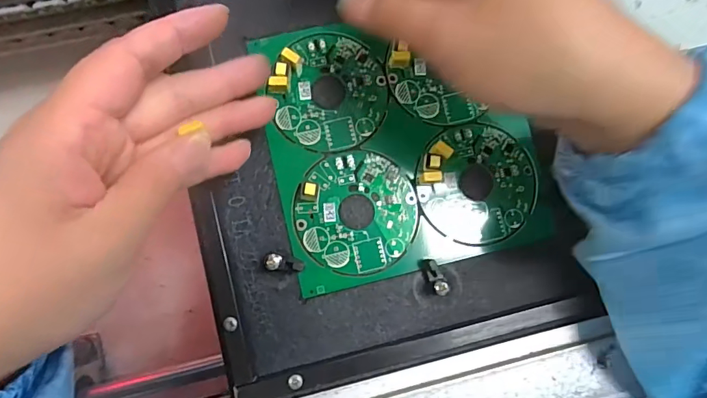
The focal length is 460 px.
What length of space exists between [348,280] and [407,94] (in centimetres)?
10.9

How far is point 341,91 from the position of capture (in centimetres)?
25.8

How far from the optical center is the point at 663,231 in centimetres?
16.2

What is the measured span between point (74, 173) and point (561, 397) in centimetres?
24.5

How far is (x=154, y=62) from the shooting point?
179 mm

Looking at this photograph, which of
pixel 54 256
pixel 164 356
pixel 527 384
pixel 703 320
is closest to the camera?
pixel 54 256

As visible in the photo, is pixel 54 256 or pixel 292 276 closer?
pixel 54 256

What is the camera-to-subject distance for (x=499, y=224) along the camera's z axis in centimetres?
25.4

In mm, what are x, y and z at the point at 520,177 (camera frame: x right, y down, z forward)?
(94, -12, 257)

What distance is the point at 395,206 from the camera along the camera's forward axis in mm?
252

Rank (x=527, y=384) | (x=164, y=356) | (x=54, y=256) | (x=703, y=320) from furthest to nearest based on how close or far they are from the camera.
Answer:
(x=164, y=356), (x=527, y=384), (x=703, y=320), (x=54, y=256)

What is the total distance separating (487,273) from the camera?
250mm

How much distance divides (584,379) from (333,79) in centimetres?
20.9

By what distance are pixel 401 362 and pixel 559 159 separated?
13.0 cm

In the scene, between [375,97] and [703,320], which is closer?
[703,320]

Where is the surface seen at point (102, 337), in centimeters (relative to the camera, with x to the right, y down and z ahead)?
(-18.4, 10.2, 33.7)

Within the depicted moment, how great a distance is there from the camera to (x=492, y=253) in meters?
0.25

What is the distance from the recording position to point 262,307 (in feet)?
0.79

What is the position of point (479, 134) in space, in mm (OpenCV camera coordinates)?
(71, -36, 259)

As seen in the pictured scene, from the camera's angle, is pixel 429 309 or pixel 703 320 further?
pixel 429 309

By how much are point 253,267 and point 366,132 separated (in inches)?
3.77

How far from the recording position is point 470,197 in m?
0.26

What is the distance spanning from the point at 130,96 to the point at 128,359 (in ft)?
0.78
